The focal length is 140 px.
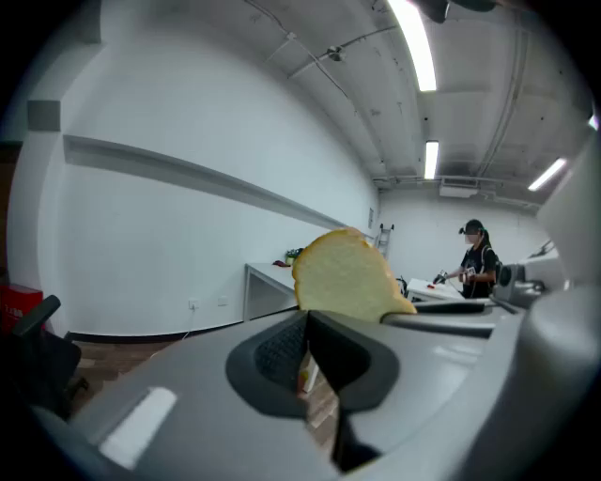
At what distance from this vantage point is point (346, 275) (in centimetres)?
12.5

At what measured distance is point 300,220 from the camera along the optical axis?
1.818 meters

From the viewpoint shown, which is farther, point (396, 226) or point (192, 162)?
point (396, 226)

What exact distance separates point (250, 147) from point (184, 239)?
92.5cm

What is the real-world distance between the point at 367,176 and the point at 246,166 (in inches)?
122.64

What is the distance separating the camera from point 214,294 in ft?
3.646

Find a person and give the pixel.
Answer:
(476, 253)

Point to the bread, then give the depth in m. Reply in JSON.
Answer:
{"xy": [347, 277], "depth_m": 0.125}

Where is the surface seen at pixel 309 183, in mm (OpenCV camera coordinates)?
(85, -696, 1651)

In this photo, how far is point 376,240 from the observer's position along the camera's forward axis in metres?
4.077

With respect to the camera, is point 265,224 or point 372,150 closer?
point 265,224

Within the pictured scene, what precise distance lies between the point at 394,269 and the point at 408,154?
9.814ft

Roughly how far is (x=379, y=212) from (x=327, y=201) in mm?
2998

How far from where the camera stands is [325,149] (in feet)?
5.930

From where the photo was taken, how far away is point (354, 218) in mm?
2763

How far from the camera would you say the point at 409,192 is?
351.8 centimetres

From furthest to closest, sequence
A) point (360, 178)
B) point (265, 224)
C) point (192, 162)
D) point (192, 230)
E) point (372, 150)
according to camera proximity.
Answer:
point (360, 178) > point (372, 150) > point (265, 224) > point (192, 230) > point (192, 162)

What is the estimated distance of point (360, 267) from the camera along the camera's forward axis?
12.2cm

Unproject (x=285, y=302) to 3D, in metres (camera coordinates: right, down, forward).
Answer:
(-0.216, 0.819, 1.765)
